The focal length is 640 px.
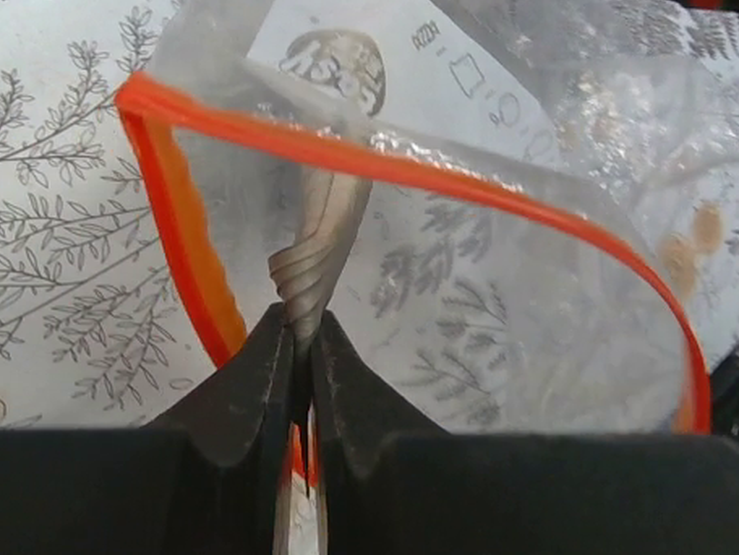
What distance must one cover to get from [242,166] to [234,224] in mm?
20

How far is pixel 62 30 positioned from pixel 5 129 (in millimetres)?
36

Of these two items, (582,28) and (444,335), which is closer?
(444,335)

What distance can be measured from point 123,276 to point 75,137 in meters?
0.05

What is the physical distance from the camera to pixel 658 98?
0.35 meters

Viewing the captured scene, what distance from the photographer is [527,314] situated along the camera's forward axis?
0.30 metres

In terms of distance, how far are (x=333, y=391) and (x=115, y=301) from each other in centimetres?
12.9

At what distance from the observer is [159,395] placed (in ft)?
0.67

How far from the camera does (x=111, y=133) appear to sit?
0.19 m

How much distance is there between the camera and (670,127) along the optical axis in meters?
0.36

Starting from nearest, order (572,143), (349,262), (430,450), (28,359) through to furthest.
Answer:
(430,450), (28,359), (349,262), (572,143)

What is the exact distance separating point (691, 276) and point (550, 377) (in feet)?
0.40

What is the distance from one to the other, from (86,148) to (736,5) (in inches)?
7.69

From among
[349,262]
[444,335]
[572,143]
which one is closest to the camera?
[349,262]

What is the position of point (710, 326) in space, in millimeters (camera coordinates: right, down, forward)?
(190, 27, 375)

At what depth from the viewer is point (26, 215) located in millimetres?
180

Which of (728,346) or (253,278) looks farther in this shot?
(728,346)

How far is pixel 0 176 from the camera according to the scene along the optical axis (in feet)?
0.58

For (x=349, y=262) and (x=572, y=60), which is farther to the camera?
(x=572, y=60)

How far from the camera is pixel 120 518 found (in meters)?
0.03

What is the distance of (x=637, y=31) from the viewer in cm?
34.3

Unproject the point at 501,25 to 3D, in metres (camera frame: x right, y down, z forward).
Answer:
(0.060, -0.114, 0.289)

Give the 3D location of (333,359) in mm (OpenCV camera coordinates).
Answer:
(-6, 14, 109)
